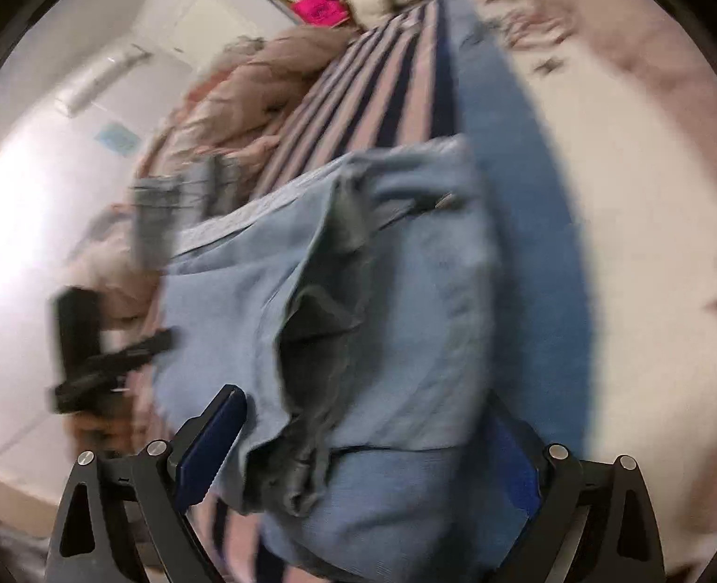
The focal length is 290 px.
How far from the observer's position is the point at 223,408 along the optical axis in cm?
8.8

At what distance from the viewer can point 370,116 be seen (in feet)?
0.998

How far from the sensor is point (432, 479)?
0.081 metres

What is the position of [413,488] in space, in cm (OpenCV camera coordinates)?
(1.9, 6.5, 7.9)

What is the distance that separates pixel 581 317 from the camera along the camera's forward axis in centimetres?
8.8

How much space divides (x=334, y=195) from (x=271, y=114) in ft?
2.526

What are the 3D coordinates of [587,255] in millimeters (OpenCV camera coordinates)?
(100, -17, 96)

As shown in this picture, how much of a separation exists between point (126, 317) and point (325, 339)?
2.635 ft

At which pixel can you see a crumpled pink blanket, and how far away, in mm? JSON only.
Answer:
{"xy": [249, 99], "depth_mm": 595}

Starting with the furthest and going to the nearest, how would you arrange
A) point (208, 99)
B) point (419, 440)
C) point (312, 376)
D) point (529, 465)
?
point (208, 99)
point (312, 376)
point (419, 440)
point (529, 465)

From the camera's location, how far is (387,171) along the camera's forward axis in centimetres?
14.0

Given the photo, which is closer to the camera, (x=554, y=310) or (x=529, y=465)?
(x=529, y=465)

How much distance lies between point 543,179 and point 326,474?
178mm

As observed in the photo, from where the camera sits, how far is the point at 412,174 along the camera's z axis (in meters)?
0.135

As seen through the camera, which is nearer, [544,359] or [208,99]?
[544,359]

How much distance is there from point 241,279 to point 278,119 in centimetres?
70.8

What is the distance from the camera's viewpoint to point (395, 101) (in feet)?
0.938

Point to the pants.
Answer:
[409,319]

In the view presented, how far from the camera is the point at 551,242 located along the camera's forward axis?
11.1 cm
